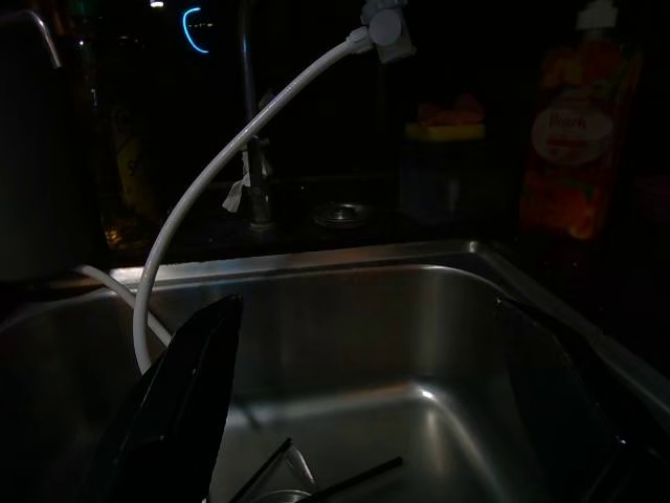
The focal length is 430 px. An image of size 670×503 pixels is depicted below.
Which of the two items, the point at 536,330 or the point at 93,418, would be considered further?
the point at 93,418

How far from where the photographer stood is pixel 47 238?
1.353ft

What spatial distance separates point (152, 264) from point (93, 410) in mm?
225

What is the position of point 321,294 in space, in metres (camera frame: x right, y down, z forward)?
(-0.014, 0.057, 0.480)

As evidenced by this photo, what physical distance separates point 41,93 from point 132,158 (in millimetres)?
98

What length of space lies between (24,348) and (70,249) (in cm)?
10.1

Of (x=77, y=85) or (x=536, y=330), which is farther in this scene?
(x=77, y=85)

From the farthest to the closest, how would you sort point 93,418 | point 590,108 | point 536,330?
point 93,418, point 590,108, point 536,330

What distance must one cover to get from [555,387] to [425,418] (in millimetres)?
460

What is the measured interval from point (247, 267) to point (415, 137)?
24.7 centimetres

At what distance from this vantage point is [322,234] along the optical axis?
1.663ft

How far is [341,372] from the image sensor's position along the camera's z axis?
0.519 m

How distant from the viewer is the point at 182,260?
474 mm

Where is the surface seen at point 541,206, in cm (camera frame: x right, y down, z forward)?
(22.8, -4.1, 46.8)

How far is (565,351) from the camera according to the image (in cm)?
7.9

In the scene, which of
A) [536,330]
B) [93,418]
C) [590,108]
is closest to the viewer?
[536,330]

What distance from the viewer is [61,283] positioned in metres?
0.448

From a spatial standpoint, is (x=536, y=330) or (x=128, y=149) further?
(x=128, y=149)

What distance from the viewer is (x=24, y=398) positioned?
0.397 metres

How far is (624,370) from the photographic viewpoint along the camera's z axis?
0.958ft

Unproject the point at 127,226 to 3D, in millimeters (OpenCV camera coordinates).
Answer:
(-229, -19, 471)

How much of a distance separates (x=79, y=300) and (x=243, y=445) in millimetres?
240

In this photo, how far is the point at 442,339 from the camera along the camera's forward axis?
1.655 ft
